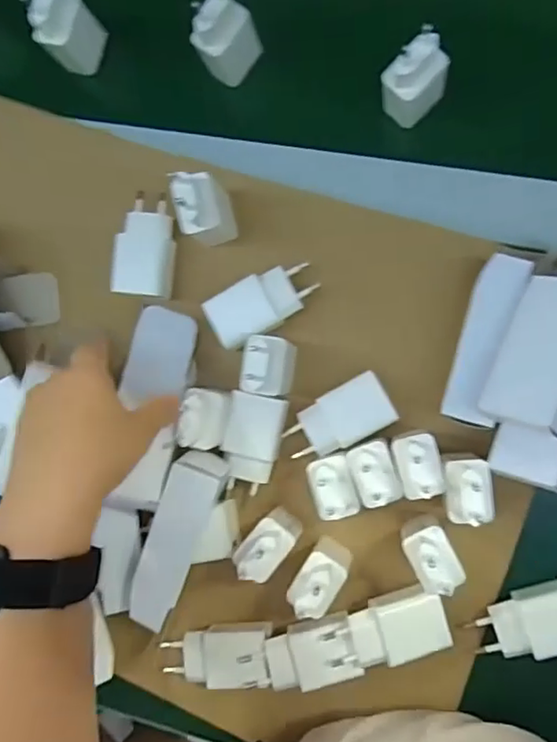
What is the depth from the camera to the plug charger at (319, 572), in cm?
39.0
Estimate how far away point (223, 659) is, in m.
0.408
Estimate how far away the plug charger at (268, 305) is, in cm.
41.9
